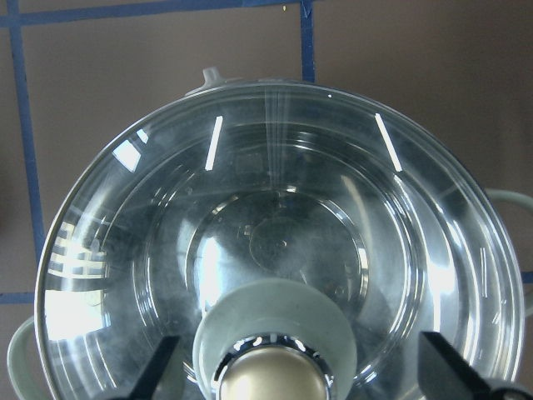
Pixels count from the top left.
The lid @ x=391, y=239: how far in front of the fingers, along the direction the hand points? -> 8.9 centimetres.
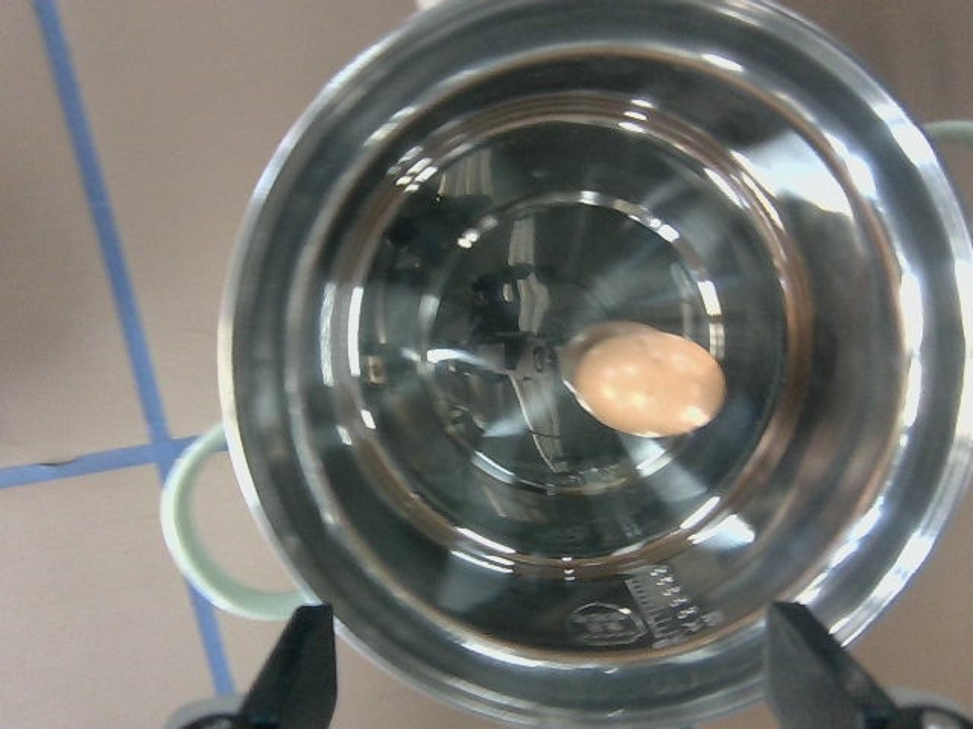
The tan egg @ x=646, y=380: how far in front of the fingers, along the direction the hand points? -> 11.1 centimetres.
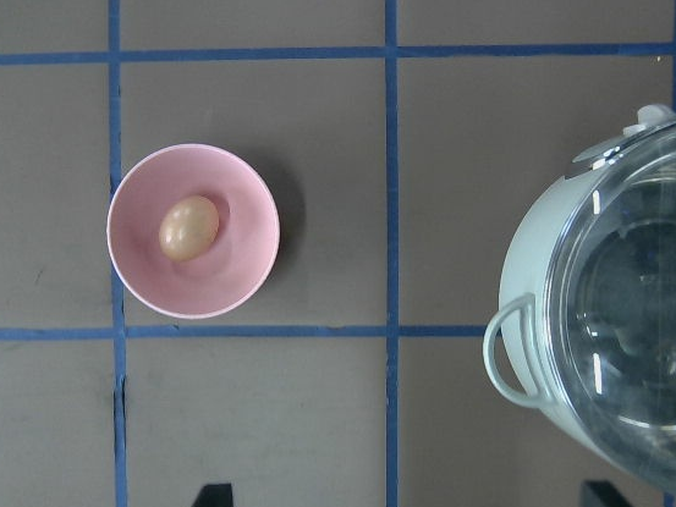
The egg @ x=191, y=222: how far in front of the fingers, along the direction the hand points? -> 31.3 centimetres.
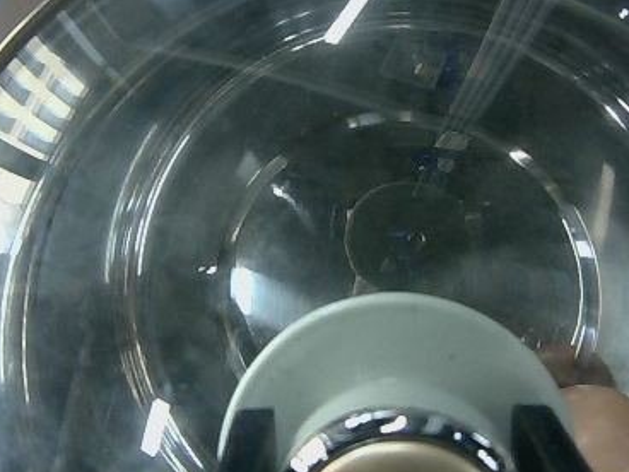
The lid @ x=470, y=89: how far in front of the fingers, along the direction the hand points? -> 9.9 centimetres.
